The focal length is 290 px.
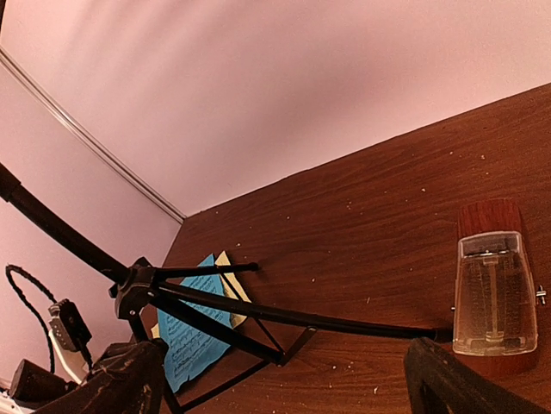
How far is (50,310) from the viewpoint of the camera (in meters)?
0.23

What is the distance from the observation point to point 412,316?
1.021ft

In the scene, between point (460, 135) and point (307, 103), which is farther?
point (307, 103)

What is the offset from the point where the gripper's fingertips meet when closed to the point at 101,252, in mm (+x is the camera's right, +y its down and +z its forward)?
(-167, -11, 142)

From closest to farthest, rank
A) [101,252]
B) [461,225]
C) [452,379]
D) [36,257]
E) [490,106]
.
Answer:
1. [452,379]
2. [461,225]
3. [101,252]
4. [490,106]
5. [36,257]

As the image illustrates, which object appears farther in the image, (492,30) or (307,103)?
(307,103)

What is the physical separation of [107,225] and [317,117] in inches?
27.61

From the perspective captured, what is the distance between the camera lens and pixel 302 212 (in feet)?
1.91

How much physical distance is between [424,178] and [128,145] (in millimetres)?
793

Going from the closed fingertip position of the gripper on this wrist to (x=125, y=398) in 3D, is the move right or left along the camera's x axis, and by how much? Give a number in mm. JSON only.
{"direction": "left", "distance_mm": 47}

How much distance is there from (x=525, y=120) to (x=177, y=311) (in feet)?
1.85

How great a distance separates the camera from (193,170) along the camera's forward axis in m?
0.80

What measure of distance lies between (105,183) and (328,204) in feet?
2.36

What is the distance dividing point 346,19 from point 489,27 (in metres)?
0.24

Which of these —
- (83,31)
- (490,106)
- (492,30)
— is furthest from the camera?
(83,31)

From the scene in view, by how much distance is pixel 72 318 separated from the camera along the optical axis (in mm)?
244

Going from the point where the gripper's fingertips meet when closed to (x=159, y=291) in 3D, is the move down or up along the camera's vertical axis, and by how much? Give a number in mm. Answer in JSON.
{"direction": "down", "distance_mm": 25}

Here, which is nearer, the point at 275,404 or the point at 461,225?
the point at 461,225

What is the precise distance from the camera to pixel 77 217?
2.405 ft

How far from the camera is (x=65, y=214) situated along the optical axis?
2.309 feet

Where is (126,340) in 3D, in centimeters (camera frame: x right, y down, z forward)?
(-46.7, 41.1, 74.1)

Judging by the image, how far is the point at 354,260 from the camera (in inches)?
16.77

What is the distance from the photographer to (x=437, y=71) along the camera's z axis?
420mm

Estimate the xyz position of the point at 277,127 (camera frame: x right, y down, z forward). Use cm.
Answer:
(-0.4, -16.7, 61.5)

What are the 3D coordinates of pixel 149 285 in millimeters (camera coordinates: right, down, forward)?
(-117, 72, 239)

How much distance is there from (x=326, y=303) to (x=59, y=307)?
1.139 feet

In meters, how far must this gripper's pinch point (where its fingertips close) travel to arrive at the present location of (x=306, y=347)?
0.32
